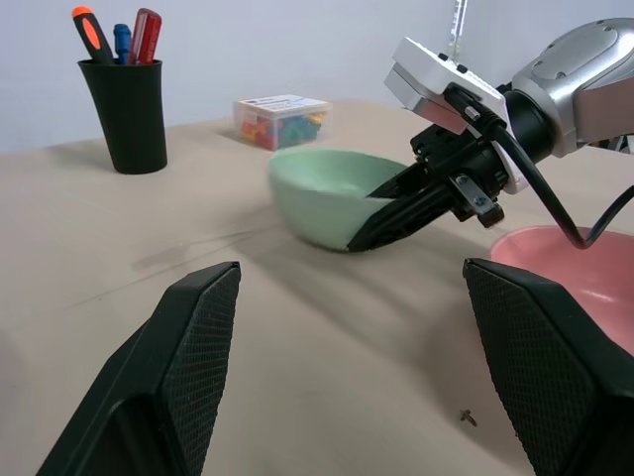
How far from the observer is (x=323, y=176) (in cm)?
37.6

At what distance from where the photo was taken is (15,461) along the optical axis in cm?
17.0

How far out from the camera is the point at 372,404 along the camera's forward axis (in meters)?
0.20

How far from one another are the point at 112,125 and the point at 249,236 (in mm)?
236

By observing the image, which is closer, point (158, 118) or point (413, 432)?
point (413, 432)

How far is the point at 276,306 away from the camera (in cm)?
26.7

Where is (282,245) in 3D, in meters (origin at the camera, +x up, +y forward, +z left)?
(-0.005, 0.338, 0.029)

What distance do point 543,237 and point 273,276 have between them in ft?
0.62

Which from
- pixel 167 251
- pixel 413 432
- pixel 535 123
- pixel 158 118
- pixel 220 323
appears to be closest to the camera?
pixel 220 323

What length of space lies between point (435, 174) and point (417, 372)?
0.12 m

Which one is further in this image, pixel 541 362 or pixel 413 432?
pixel 413 432

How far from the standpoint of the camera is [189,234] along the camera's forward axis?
354mm

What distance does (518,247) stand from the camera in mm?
255

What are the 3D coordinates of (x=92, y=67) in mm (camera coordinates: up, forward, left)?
(180, 409, 235)

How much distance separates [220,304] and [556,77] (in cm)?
24.6

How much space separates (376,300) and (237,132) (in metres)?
0.45

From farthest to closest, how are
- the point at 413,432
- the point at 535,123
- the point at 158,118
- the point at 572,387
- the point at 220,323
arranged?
the point at 158,118, the point at 535,123, the point at 413,432, the point at 220,323, the point at 572,387

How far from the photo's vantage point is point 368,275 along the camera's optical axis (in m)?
0.30

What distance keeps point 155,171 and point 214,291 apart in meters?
0.46

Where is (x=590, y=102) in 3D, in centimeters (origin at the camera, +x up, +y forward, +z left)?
(7.9, 22.6, -16.0)

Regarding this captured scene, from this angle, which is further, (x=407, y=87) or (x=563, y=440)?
(x=407, y=87)

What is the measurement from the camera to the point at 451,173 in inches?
9.22

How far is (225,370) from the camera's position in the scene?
0.284ft
